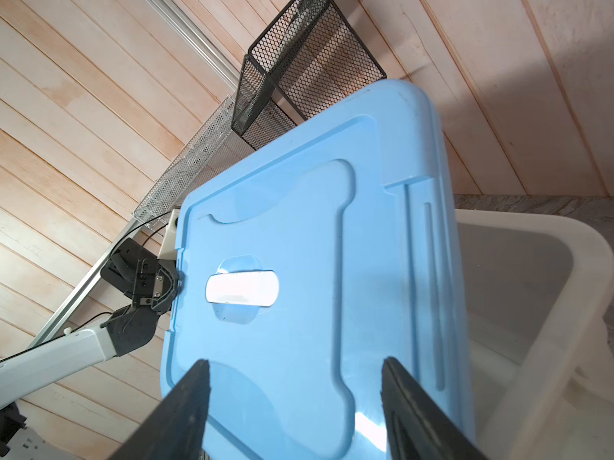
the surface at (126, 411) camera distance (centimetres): 72
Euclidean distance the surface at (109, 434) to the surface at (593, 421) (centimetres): 102
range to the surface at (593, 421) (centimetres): 12
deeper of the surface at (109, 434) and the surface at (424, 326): surface at (109, 434)
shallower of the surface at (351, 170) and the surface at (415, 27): surface at (351, 170)
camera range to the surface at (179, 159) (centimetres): 55
